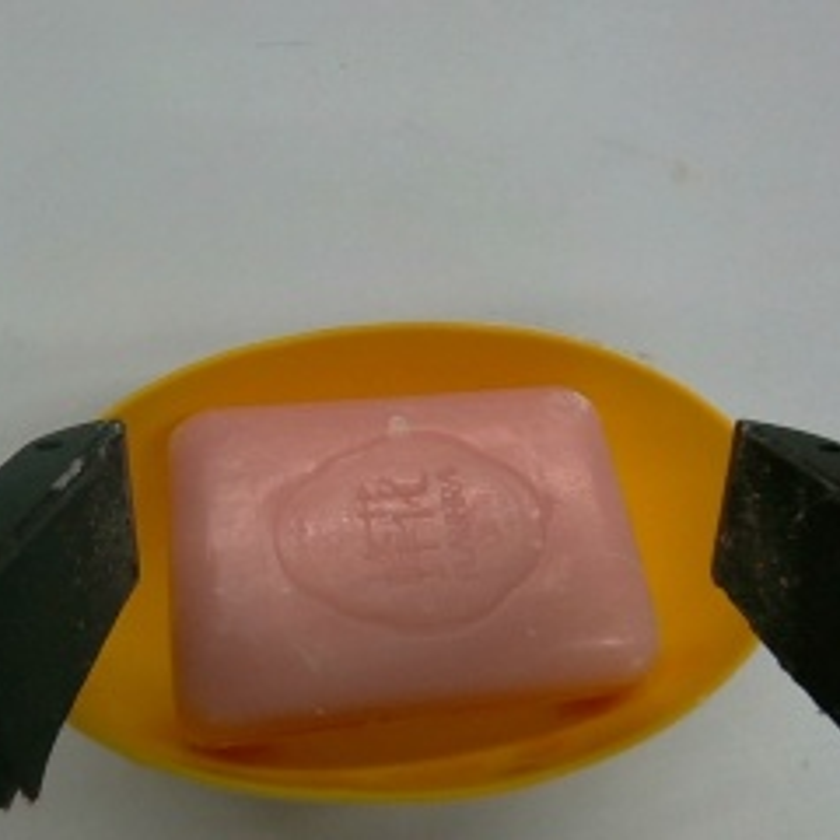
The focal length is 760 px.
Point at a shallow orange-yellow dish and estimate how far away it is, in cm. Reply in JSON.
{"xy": [484, 750], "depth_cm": 11.7}
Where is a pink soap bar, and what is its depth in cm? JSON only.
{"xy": [407, 568], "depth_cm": 11.7}
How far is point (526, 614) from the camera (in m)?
0.116
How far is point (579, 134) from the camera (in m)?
0.240
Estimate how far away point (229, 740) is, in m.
0.109
